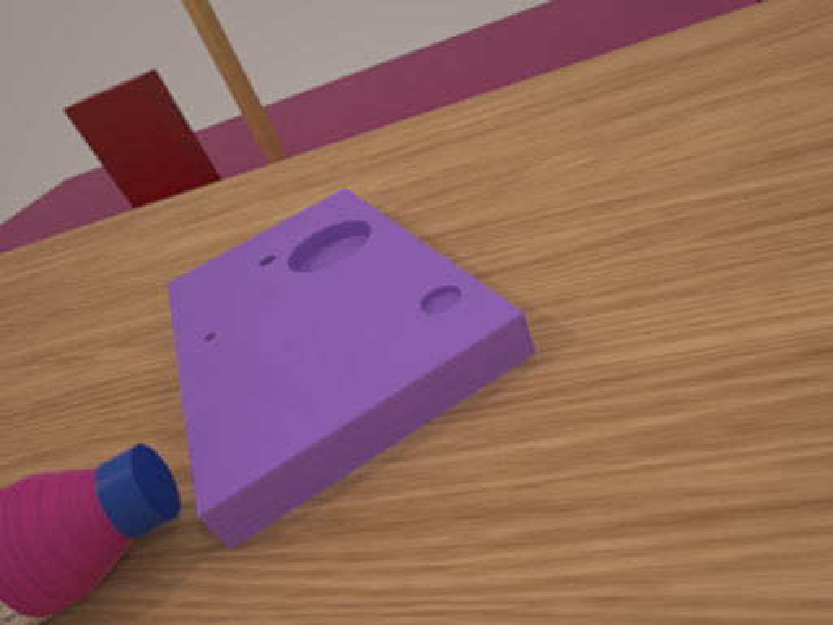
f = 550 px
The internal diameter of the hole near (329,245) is 5.2 centimeters.
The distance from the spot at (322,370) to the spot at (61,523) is 9.9 centimeters.
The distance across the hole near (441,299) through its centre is 1.9 centimeters.
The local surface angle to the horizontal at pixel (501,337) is 89°.
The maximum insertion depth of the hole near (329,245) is 1.1 centimeters.
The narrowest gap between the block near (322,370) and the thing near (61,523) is 1.1 centimeters.
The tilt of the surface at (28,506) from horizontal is 29°.
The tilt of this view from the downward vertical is 57°.
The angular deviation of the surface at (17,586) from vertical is 15°.
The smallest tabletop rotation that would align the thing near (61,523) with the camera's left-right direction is 22°.
